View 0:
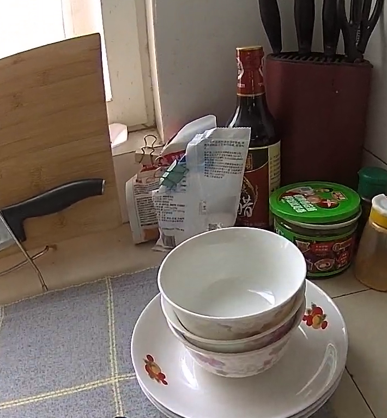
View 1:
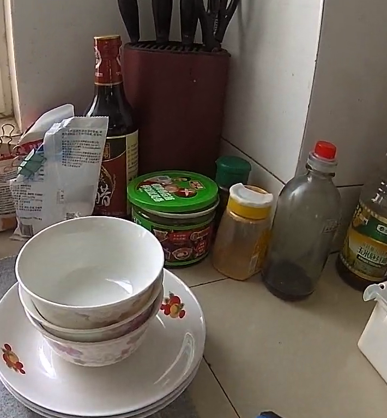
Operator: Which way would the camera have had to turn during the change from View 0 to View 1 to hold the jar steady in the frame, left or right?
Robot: left
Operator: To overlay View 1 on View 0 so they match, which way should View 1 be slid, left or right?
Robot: right
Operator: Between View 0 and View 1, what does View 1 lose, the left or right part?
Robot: left
